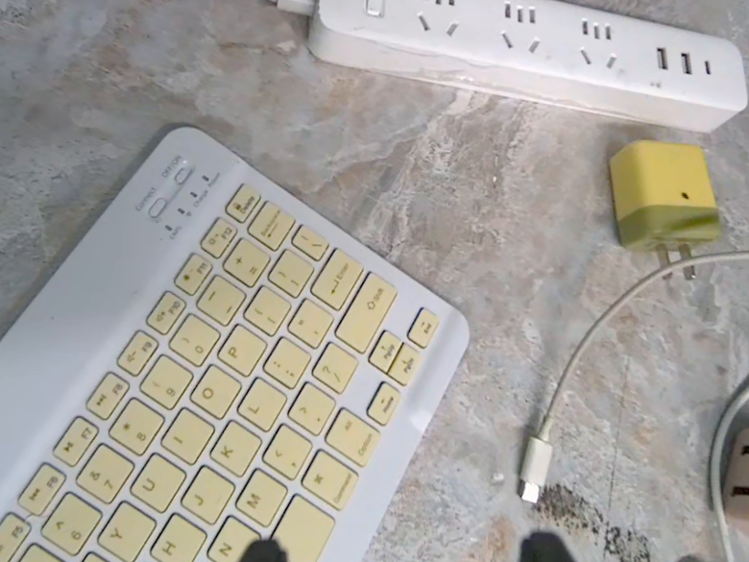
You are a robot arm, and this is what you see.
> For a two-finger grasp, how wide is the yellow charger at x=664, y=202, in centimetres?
4.6 centimetres
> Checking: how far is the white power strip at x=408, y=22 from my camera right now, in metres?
0.294 metres
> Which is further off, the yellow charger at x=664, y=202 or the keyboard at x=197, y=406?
the yellow charger
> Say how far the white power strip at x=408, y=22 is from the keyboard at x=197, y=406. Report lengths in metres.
0.176 metres
